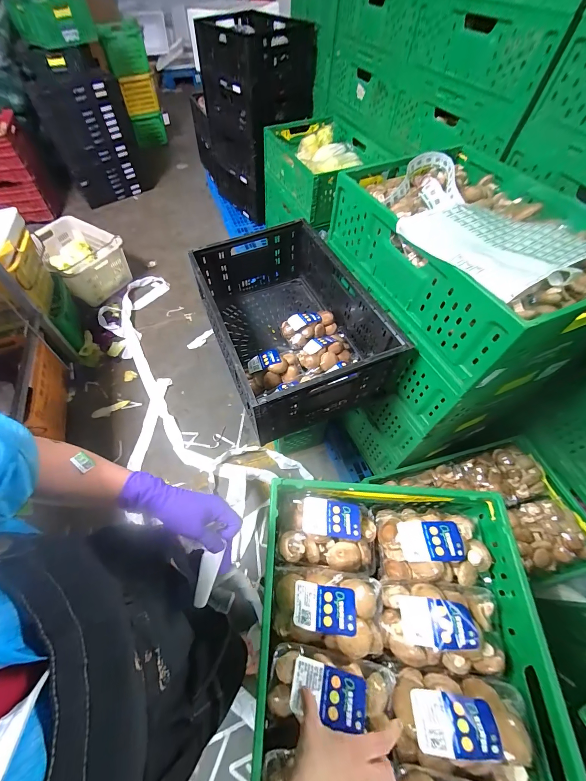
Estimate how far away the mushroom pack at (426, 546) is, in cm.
51.6
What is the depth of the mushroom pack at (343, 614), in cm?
48.1
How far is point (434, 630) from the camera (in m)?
0.427
